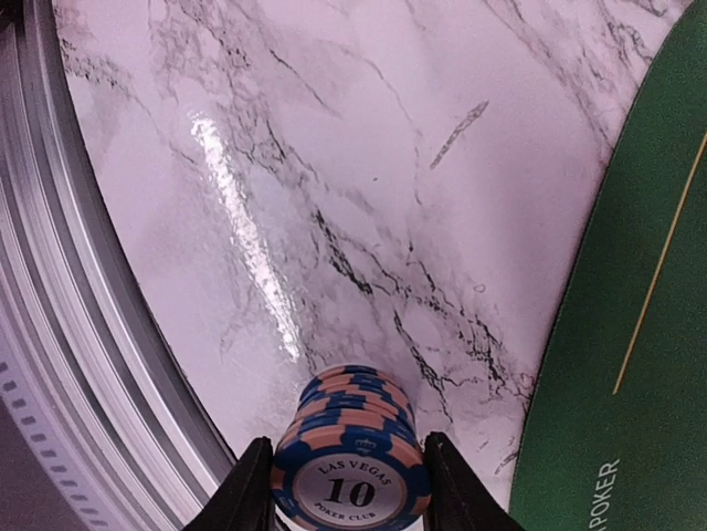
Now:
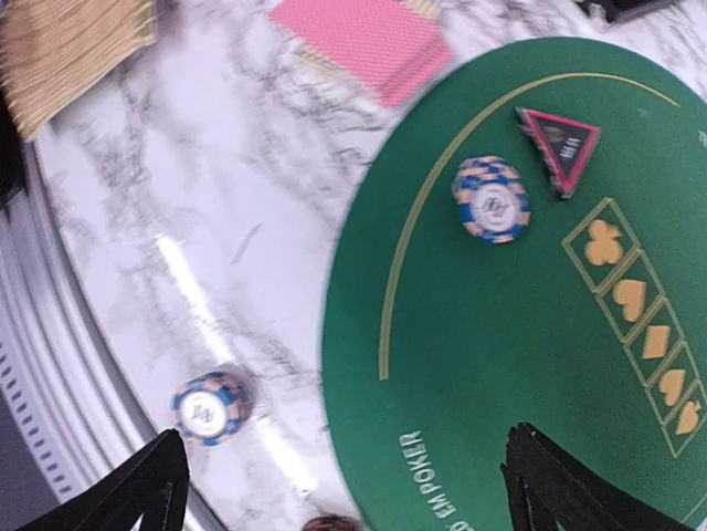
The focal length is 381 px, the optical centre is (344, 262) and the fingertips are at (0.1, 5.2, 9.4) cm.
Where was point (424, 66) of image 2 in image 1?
out of view
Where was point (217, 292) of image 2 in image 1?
[385, 218]
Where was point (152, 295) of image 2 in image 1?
[244, 208]
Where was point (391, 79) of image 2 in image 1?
out of view
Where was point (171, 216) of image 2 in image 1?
[302, 55]
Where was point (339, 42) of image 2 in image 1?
out of view
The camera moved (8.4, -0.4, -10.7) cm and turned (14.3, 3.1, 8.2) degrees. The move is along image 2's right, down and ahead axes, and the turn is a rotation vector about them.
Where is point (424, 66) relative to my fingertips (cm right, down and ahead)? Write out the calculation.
In image 1: out of view, so can't triangulate
Estimated depth ≈ 20.3 cm
Right of the camera ≈ 4.8 cm
Down from the camera ≈ -11.6 cm
Offset = (right, down, depth) − fingertips = (4.8, -11.6, 20.3) − (0.1, 5.2, 9.4) = (4.7, -16.8, 10.9) cm
Between the fingers? no
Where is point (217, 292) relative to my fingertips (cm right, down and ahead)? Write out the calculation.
In image 1: (385, 218)
Lens distortion: small
Without the rotation = (385, 218) rotated by (-14.3, -3.1, -8.2) degrees = (364, 309)
Disparity in x = 364 − 217 = 147 px
Pixels from centre = 364 − 344 = 20 px
Depth = (focal length × move right − pixels from centre × move ahead) / disparity = (381 × 8.4 − 20 × (-10.7)) / 147 = (3200.4 − (-214)) / 147 = 3414.4 / 147 = 23.2 cm
Right of the camera ≈ -8.1 cm
Down from the camera ≈ 1.9 cm
Offset = (right, down, depth) − fingertips = (-8.1, 1.9, 23.2) − (0.1, 5.2, 9.4) = (-8.2, -3.3, 13.8) cm
Between the fingers? no
